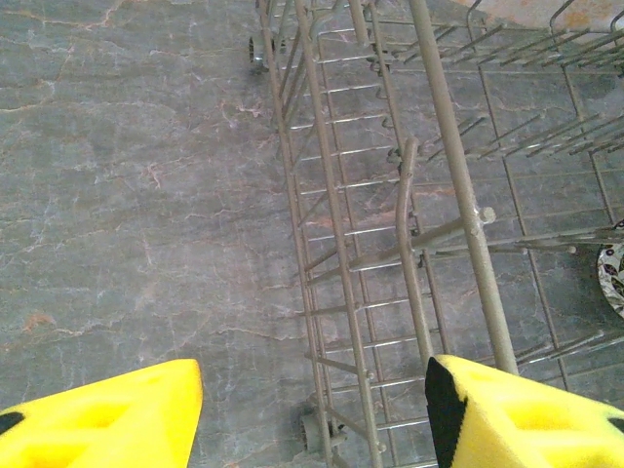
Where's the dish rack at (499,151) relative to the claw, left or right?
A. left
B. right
B. right
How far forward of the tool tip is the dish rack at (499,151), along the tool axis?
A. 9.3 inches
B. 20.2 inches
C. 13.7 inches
C. 13.7 inches
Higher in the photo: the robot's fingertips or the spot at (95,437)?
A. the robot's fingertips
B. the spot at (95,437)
A. the robot's fingertips
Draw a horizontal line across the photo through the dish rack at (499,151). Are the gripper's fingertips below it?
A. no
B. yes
B. yes
